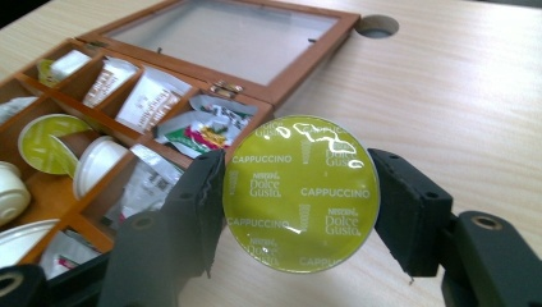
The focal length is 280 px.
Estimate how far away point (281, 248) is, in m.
0.083
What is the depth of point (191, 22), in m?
0.375
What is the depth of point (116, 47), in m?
0.281
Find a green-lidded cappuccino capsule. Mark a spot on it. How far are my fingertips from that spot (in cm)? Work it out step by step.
Where the fingertips would meet: pixel (292, 169), depth: about 11.2 cm
Green-lidded cappuccino capsule: pixel (302, 192), depth: about 8.5 cm
Ahead = object depth - fingertip depth = 8.5 - 11.2 = -2.7 cm
Right of the fingertips: about 0.1 cm
Down from the fingertips: about 0.5 cm
Total distance = sqrt(ahead^2 + right^2 + down^2) = sqrt((-2.7)^2 + 0.1^2 + 0.5^2) = 2.7 cm
